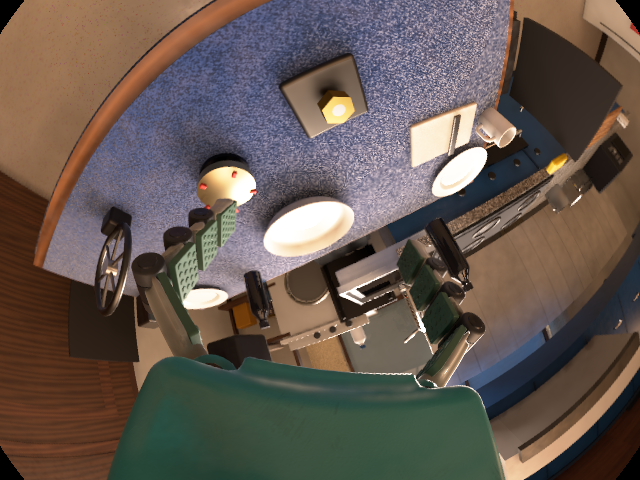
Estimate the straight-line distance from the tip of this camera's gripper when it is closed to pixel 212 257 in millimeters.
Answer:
70

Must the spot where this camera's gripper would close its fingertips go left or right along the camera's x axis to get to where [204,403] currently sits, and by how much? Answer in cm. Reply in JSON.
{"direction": "left", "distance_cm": 2.2}

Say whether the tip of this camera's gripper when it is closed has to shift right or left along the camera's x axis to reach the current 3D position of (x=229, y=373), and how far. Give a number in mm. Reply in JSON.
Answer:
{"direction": "left", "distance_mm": 20}

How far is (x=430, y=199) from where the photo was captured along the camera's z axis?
0.83 m

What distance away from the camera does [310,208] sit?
0.61 meters

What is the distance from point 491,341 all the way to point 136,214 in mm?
2288

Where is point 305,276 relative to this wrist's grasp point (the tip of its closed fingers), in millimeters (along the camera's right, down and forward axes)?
(-119, 300, 1692)

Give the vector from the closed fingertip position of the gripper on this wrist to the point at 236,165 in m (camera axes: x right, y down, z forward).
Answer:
(-0.145, -0.125, 0.214)

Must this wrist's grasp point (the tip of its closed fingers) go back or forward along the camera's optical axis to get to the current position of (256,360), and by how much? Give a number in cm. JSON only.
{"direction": "back", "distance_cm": 10.4}

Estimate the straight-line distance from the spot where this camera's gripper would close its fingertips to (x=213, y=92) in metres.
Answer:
0.30

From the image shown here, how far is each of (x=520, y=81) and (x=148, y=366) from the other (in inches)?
110.08

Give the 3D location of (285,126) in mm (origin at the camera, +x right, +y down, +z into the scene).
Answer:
(-62, -205, 376)

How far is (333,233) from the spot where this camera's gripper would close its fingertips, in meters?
0.58

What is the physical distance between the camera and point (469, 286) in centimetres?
55.3

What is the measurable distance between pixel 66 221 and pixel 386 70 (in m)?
0.76

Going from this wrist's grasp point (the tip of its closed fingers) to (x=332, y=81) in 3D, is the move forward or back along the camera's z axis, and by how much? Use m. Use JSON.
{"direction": "forward", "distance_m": 0.153}

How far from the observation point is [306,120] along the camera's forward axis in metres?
0.36

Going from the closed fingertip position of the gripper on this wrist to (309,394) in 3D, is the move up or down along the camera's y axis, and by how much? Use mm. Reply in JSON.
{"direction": "down", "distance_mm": 34}

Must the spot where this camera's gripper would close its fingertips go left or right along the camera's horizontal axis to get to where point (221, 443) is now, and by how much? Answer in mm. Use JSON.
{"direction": "left", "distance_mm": 17}

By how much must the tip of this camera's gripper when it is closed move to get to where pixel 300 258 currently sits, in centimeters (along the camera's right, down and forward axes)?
(-7.8, 7.6, 74.4)
